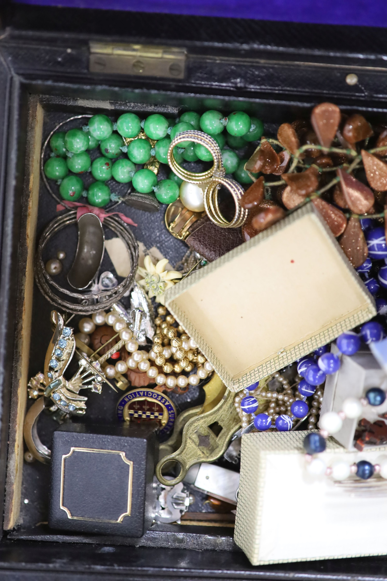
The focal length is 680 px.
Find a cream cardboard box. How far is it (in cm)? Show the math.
Pixel: (271, 300)
Edge pixels: (191, 336), (348, 261)
Size in pixels = √((348 − 191)² + (336 − 261)²) = 174 px
Actual size ≈ 8.4 cm
Depth = focal length × actual size / size in pixels = 680 × 8.4 / 174 = 32.8 cm
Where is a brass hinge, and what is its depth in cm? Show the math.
Pixel: (137, 59)
Edge pixels: (90, 57), (185, 63)
Size in pixels = √((185 − 90)² + (63 − 57)²) = 95 px
Actual size ≈ 4.4 cm
Depth = focal length × actual size / size in pixels = 680 × 4.4 / 95 = 31.5 cm
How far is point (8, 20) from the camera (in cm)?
31.0
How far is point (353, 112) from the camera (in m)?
0.323
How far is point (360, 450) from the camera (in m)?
0.327
